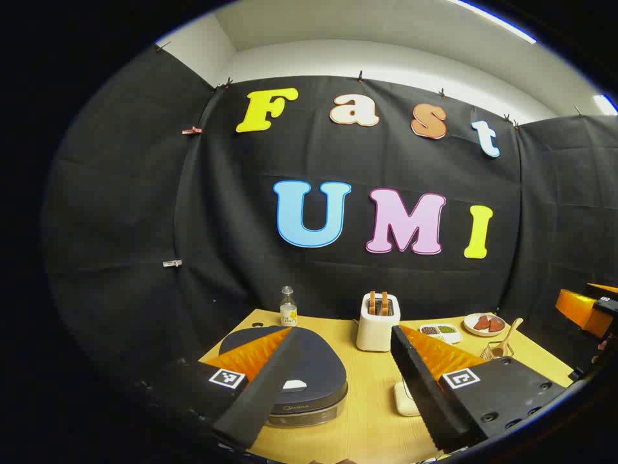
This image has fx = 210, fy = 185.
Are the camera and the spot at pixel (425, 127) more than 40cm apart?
yes

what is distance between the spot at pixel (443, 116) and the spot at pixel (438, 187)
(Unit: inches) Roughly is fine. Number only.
18

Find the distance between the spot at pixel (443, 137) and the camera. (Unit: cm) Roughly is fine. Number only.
74

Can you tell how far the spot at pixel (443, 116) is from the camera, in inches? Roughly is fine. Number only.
28

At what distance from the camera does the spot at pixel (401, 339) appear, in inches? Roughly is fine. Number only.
4

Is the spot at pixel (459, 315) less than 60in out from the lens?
yes

